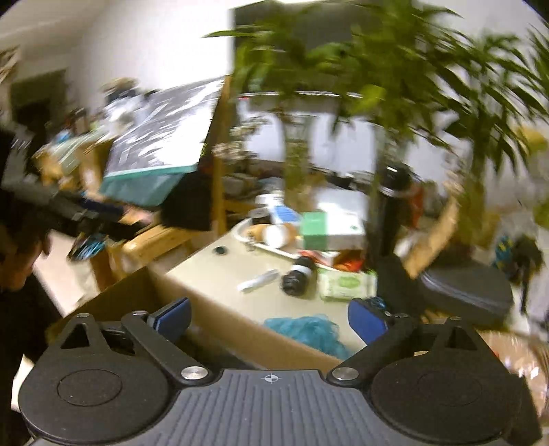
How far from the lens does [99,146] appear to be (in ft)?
2.826

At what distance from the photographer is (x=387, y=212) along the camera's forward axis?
447mm

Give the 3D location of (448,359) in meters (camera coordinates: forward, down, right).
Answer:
(0.053, 0.034, 0.050)

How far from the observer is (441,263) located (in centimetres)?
41.8

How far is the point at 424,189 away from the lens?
78.0 cm

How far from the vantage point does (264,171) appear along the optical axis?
4.232ft

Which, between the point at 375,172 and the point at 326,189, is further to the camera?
the point at 326,189

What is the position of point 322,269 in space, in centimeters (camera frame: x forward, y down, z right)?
(50.2, 6.1, 10.0)

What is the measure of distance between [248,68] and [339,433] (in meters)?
0.689

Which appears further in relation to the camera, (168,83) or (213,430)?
(168,83)

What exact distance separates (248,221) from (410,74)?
0.560 m

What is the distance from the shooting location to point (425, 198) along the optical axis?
784 millimetres

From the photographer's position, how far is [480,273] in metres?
0.379

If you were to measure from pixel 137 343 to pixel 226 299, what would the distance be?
0.429 m

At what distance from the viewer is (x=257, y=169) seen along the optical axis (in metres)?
1.268

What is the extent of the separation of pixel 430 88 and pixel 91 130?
232.7 centimetres

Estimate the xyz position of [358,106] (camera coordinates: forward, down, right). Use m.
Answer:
(0.414, -0.245, 0.162)

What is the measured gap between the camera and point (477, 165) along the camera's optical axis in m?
0.428

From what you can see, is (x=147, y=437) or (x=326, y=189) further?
(x=326, y=189)

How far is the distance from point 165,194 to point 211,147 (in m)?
0.231

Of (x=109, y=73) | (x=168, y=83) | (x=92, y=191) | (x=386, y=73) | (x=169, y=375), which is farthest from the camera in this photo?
(x=109, y=73)

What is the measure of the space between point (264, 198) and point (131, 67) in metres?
1.917

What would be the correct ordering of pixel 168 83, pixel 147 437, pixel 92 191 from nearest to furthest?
pixel 147 437 < pixel 92 191 < pixel 168 83
